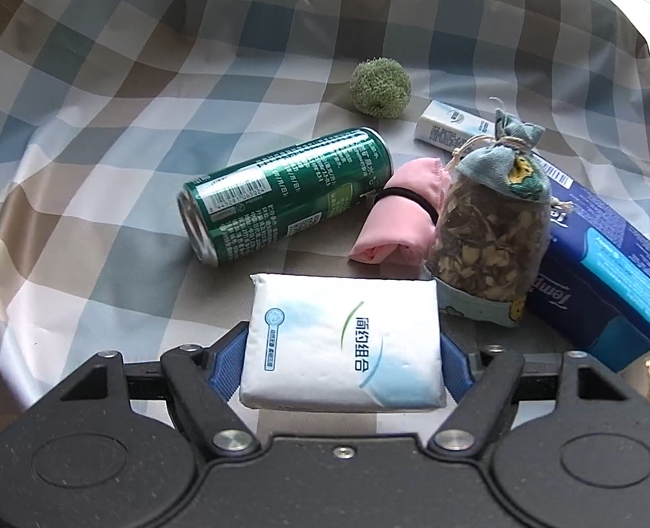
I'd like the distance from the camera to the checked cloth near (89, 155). 29.5 centimeters
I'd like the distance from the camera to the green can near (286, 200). 22.0 centimeters
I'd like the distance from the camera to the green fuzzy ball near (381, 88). 32.4 centimeters
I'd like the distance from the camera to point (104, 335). 20.0 centimeters
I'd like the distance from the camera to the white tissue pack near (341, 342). 12.0 centimeters
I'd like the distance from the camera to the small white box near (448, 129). 31.9 centimeters
